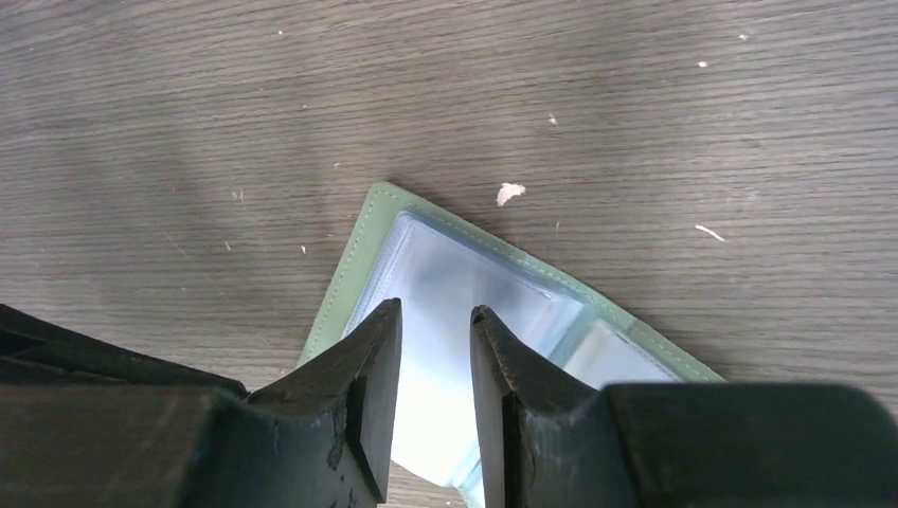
Q1. For the card holder at (466, 265), what's the left/right correction for the gripper?
A1. Estimate: 11 millimetres right.

Q2. What forward distance along the gripper's pointing direction separates the fingertips from the card holder at (466, 265)?
A2. Approximately 19 millimetres.

